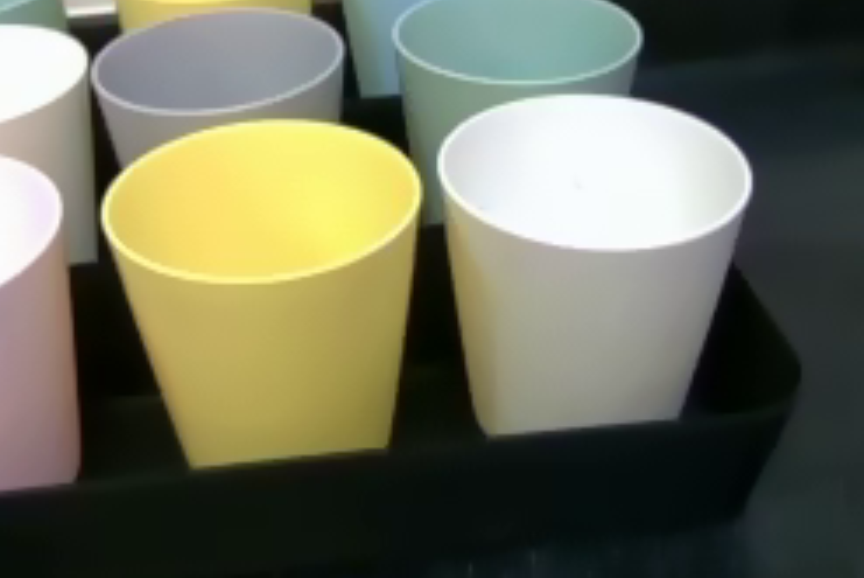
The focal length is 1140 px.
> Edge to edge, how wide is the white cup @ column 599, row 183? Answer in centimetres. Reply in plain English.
A grasp on the white cup @ column 599, row 183 requires a jaw opening of about 6 centimetres.
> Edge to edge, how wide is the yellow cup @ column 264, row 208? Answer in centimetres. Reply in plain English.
A grasp on the yellow cup @ column 264, row 208 requires a jaw opening of about 6 centimetres.
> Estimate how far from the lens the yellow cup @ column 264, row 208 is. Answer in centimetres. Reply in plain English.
The distance from the camera to the yellow cup @ column 264, row 208 is 30 centimetres.
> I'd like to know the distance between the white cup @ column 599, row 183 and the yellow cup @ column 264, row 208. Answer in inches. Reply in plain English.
The estimated distance from the yellow cup @ column 264, row 208 to the white cup @ column 599, row 183 is 4 inches.
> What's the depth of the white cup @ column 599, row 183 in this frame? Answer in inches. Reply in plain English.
The range from the camera to the white cup @ column 599, row 183 is 12 inches.
